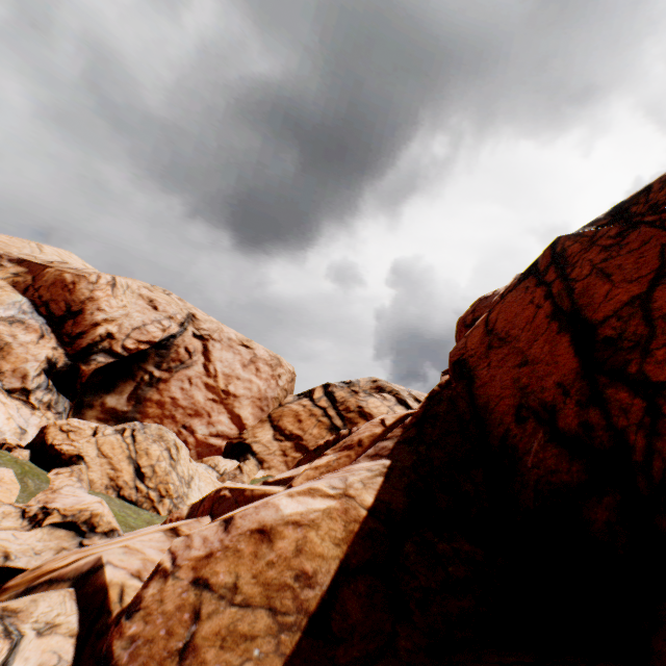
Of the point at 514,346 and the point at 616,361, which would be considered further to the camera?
the point at 514,346

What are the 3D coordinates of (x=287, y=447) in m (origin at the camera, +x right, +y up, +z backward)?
(-4.50, -11.43, -33.09)

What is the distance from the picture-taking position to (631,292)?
8.28m

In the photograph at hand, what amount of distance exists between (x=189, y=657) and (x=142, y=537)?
672 cm

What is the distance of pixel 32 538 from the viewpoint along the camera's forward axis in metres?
11.4

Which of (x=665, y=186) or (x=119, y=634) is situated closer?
(x=119, y=634)

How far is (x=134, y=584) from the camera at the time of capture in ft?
27.4

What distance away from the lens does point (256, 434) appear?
113ft

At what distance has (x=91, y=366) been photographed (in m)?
28.0

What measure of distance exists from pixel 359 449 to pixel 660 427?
968 cm

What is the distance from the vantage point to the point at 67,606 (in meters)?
7.80

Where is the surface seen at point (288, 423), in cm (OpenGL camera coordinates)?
(-479, -974, -3603)

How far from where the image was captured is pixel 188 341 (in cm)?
3584

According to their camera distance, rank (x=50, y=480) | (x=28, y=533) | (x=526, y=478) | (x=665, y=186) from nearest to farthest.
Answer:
(x=526, y=478), (x=665, y=186), (x=28, y=533), (x=50, y=480)

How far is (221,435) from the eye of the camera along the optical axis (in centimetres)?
3391

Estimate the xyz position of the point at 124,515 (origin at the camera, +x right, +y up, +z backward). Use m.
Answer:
(-10.27, -8.99, -16.39)

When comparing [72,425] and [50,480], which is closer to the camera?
[50,480]

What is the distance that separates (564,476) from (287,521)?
6.69 meters

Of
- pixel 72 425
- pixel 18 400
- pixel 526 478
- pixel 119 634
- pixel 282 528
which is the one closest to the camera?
pixel 119 634

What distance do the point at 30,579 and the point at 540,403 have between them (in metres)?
15.1

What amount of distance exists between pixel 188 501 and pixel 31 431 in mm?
12239

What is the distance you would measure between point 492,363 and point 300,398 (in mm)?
30909

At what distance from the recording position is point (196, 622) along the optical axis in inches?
218
